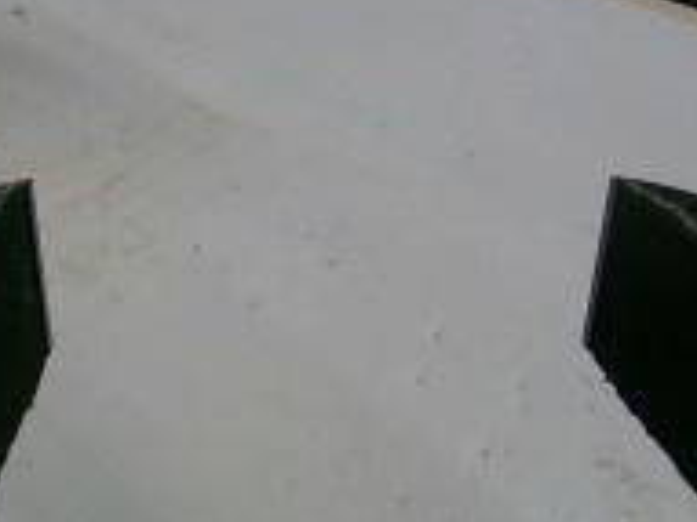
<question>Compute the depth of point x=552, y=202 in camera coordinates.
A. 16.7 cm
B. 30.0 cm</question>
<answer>B</answer>
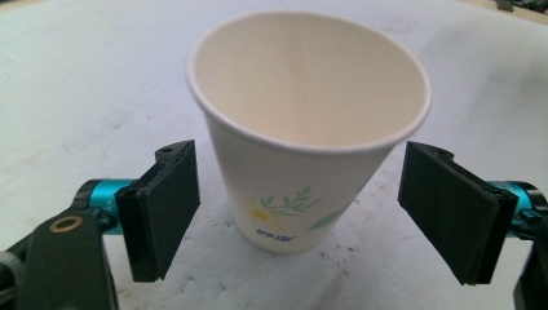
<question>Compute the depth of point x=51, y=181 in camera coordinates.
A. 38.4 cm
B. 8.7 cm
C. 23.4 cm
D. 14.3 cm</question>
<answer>D</answer>
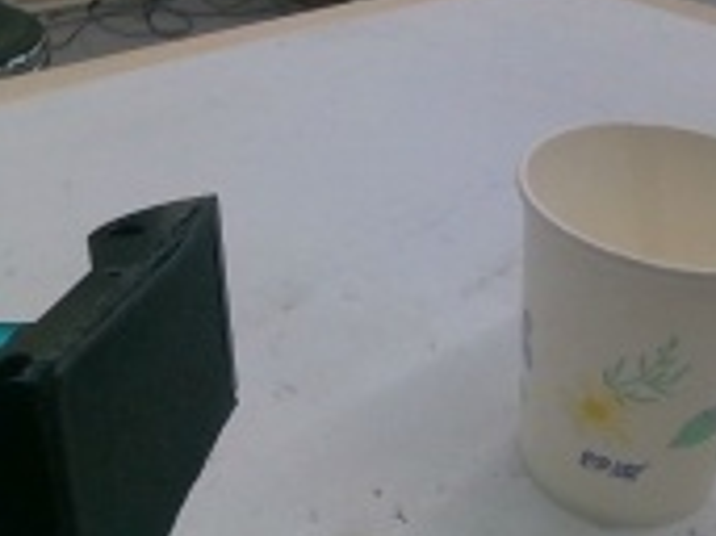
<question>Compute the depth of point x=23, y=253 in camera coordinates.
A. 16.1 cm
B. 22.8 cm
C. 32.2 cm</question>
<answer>C</answer>
